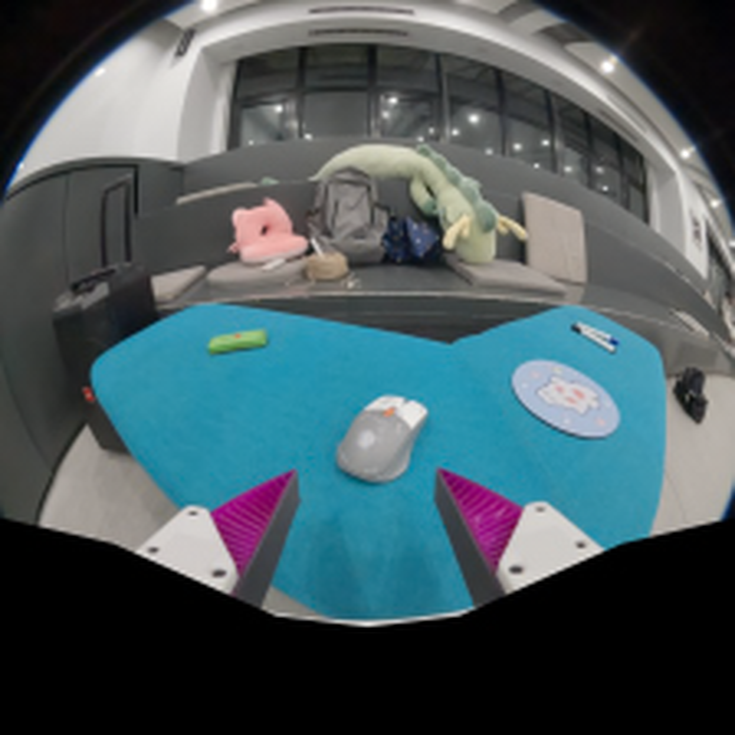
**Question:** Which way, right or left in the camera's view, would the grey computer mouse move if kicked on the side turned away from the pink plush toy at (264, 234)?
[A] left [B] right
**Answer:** A

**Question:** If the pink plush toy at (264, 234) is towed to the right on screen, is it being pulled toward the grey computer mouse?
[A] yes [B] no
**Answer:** A

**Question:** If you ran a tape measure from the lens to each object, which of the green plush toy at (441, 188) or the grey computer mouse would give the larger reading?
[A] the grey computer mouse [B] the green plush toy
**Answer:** B

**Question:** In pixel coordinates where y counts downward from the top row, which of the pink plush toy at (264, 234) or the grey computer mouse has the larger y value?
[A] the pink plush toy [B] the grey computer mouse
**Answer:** B

